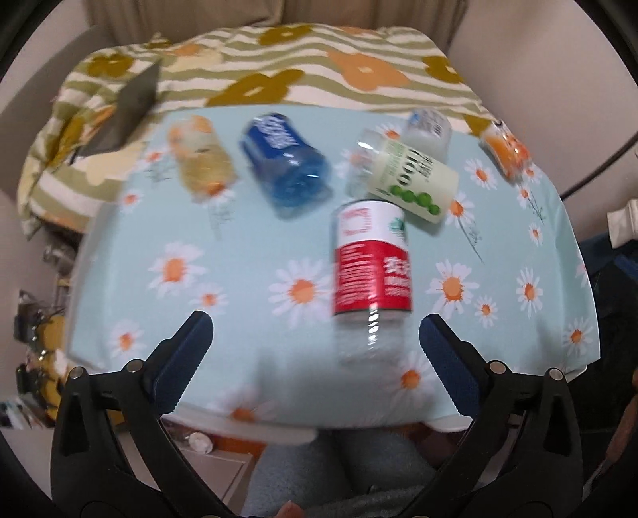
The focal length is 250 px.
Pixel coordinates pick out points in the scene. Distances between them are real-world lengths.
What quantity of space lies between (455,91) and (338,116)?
2.319 ft

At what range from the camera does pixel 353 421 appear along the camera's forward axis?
0.17 metres

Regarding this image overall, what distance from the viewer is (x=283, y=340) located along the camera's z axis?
0.20 meters

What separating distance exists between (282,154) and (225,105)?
564mm

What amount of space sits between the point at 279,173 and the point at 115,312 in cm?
23.6

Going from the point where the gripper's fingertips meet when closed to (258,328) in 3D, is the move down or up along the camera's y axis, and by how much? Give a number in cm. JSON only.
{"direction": "down", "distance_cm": 4.1}

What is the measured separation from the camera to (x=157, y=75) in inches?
22.42

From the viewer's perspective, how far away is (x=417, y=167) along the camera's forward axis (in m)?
0.21

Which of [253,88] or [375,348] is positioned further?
[253,88]

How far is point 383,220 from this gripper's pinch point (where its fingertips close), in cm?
9.4

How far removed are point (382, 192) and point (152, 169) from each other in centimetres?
29.9

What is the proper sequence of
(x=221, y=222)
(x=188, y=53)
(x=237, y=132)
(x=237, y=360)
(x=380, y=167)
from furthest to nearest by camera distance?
(x=188, y=53)
(x=237, y=132)
(x=221, y=222)
(x=380, y=167)
(x=237, y=360)

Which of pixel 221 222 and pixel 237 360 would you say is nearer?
pixel 237 360

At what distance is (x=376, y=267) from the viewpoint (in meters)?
0.17

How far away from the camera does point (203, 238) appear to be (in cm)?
23.9

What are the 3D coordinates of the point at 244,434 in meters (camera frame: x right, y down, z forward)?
(-0.056, 0.146, 0.140)

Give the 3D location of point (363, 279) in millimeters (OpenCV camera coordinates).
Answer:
(32, 25, 172)

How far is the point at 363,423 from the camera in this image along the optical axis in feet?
0.57

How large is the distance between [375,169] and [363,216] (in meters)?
0.06

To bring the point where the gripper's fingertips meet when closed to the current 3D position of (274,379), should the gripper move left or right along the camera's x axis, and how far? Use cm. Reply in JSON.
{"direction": "left", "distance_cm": 3.7}

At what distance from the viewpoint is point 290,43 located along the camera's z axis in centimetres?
76.2

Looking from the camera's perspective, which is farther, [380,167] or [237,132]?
[237,132]

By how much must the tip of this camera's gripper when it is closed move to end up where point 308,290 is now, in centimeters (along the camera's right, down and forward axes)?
(-0.9, 0.8, 9.3)

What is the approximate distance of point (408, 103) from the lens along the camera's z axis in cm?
62.4

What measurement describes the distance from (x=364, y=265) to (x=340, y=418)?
5.42 inches

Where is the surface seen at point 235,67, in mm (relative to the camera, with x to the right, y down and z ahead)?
(-309, -659, 710)

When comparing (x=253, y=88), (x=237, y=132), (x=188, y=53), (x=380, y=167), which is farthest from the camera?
(x=188, y=53)
